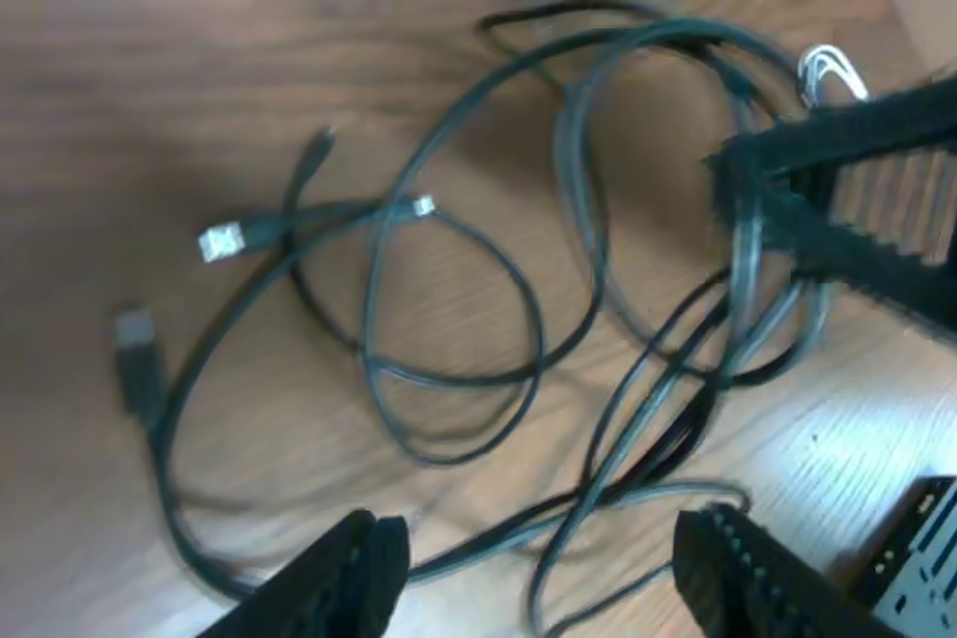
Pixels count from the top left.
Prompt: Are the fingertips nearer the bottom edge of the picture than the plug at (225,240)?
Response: Yep

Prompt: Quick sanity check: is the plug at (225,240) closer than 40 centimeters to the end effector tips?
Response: Yep

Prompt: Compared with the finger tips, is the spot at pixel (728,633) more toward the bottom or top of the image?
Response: Bottom

